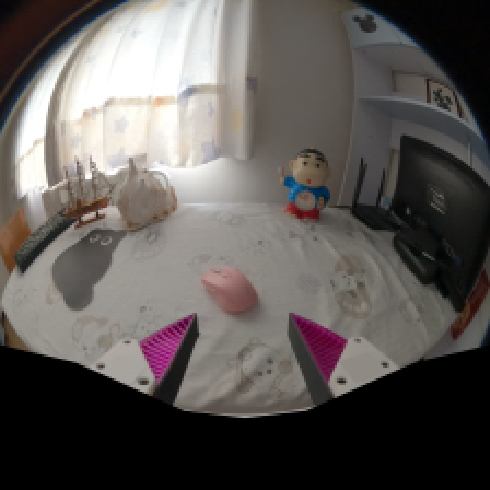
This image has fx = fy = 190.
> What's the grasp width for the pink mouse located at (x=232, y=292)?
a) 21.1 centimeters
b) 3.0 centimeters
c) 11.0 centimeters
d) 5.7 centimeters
d)
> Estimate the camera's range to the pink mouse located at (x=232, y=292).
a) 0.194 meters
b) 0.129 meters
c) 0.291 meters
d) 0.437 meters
c)
